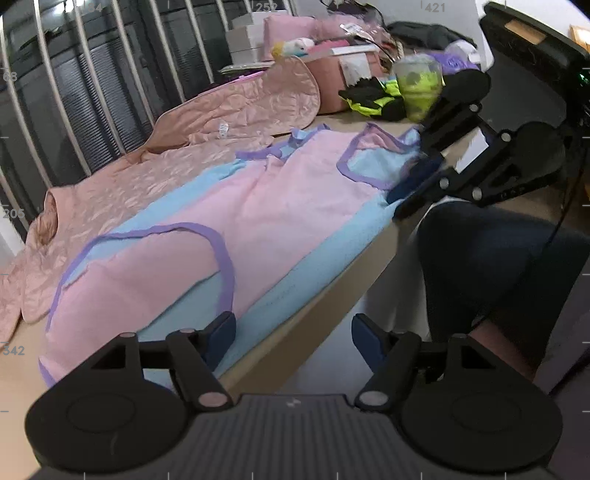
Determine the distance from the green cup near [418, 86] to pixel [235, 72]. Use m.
0.677 meters

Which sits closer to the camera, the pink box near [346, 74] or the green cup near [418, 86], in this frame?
the green cup

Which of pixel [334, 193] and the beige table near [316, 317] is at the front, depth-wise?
the beige table near [316, 317]

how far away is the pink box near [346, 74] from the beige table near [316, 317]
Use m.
0.545 meters

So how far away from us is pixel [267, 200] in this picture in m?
0.277 meters

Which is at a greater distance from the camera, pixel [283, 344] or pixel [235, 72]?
pixel [235, 72]

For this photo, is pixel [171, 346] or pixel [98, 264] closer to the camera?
pixel [171, 346]

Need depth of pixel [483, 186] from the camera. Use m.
0.154 meters

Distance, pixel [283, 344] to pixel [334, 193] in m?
0.158 meters

